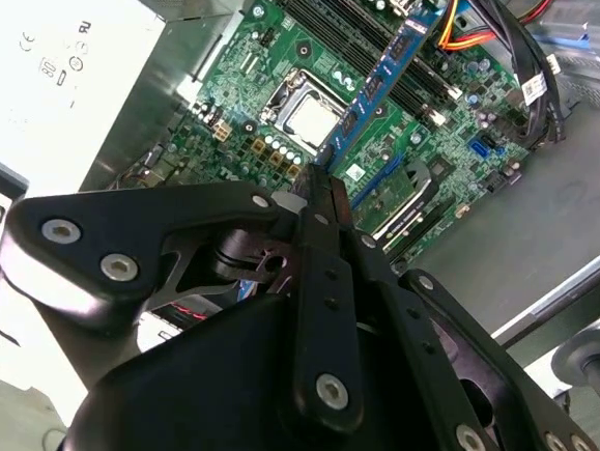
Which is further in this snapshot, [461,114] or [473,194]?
[473,194]

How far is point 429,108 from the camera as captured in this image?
315mm

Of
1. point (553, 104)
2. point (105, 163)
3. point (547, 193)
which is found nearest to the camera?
point (105, 163)

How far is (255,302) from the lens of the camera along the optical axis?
0.088 meters

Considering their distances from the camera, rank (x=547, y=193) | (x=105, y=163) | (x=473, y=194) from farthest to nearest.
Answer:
(x=473, y=194), (x=547, y=193), (x=105, y=163)

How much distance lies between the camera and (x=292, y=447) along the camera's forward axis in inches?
2.46

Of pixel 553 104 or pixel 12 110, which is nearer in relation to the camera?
pixel 12 110

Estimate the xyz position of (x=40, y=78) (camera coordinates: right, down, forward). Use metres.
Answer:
(-0.123, -0.070, 0.189)

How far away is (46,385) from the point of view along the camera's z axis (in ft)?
0.251

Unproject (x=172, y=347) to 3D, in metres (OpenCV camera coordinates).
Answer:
(-0.022, 0.021, 0.069)

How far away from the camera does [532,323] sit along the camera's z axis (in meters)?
0.226

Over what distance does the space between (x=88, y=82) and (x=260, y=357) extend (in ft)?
0.566

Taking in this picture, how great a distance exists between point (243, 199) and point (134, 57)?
11.4 centimetres

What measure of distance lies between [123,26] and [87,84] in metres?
0.034

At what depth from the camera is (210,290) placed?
0.111 m

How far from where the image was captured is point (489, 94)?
0.315 m

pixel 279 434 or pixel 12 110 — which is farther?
pixel 12 110

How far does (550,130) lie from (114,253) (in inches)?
11.87

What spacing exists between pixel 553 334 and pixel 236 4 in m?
0.301

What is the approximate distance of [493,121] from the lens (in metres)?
0.322

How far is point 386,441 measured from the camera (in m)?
0.071

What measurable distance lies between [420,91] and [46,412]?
2031 millimetres

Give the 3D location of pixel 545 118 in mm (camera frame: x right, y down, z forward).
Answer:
(158, -69, 265)
